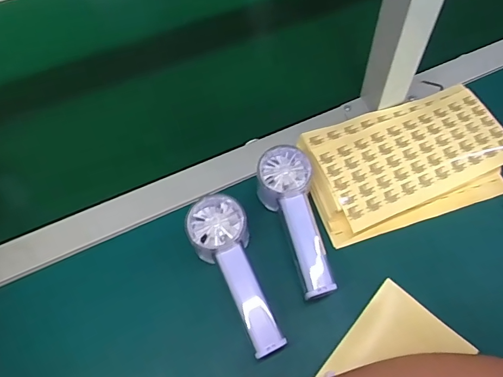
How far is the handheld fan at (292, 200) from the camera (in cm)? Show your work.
Opposite edges: (275, 146), (308, 300)
Physical size ≈ 16.0 cm
Size in the image = √((308 − 275)² + (300 − 146)²) = 157 px
Focal length ≈ 420 px
Distance from the camera = focal length × physical size ÷ size in the image = 420 × 16.0 ÷ 157 = 42.8 cm
